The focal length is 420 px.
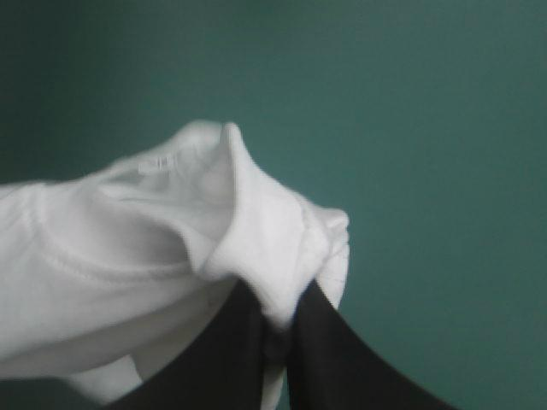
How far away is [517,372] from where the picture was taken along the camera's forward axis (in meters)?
0.330

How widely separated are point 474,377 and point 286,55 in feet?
0.943

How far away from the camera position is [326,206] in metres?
0.325

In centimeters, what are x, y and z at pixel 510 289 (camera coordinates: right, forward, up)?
(18.9, 33.9, -8.3)

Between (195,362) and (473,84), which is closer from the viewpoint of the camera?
(195,362)

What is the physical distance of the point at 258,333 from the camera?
0.276 feet

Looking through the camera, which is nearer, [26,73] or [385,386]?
[385,386]

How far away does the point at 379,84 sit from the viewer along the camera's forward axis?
13.44 inches

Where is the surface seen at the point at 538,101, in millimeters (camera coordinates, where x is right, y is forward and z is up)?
(225, 361, 71)

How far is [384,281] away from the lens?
1.066 feet

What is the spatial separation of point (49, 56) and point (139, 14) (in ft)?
0.232

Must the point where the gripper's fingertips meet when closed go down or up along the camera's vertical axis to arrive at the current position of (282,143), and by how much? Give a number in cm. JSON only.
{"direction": "up", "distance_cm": 6.4}

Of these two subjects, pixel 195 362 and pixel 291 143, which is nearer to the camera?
pixel 195 362

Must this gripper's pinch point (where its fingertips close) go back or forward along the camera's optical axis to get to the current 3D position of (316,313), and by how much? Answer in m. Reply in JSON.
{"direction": "back", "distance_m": 0.031}

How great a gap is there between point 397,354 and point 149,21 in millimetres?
310

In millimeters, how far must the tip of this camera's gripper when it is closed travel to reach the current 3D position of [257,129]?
214

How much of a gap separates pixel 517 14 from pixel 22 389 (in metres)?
0.470

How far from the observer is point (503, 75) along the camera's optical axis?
35.8 cm

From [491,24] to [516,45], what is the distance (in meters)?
0.028

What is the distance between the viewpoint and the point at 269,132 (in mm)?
324

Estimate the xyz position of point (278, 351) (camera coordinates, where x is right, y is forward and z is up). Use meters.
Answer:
(0.001, 0.101, -0.040)

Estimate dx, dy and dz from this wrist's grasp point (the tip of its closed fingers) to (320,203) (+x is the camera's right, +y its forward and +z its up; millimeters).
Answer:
(35, 202, 18)

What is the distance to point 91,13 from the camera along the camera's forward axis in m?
0.310

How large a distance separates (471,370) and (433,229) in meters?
0.110

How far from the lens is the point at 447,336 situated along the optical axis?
1.071 feet

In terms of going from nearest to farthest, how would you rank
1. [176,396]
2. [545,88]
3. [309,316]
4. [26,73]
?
1. [176,396]
2. [309,316]
3. [26,73]
4. [545,88]

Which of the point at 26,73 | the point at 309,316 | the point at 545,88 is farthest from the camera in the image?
the point at 545,88
